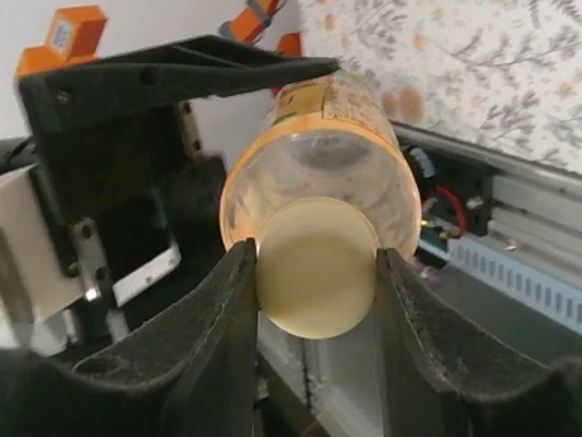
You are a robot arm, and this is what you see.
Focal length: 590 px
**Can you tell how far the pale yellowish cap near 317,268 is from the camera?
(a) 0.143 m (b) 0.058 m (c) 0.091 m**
a

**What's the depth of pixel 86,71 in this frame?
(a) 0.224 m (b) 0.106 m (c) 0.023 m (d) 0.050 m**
a

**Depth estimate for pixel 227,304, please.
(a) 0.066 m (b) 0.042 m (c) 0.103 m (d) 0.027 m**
c

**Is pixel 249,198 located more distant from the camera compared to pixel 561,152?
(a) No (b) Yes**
a

